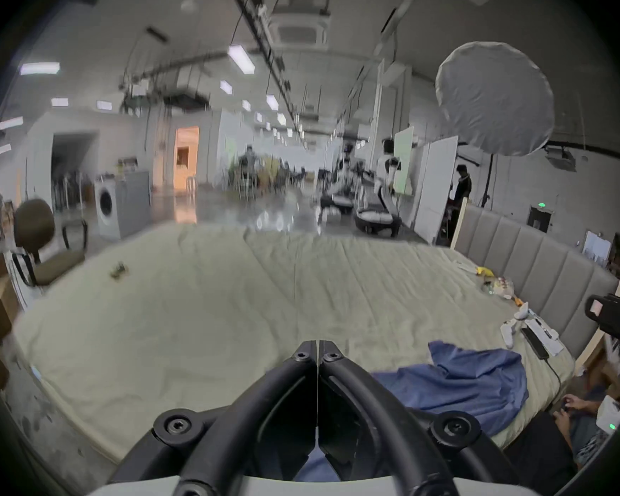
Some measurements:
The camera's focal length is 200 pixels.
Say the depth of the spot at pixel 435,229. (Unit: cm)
around 271 centimeters

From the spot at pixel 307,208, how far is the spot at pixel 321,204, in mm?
around 611 millimeters

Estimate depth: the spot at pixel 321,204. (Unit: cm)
around 417 centimeters

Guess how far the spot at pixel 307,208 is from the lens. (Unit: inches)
around 185 inches

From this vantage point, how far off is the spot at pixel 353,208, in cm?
around 417 centimeters

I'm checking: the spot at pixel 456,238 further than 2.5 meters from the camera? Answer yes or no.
no

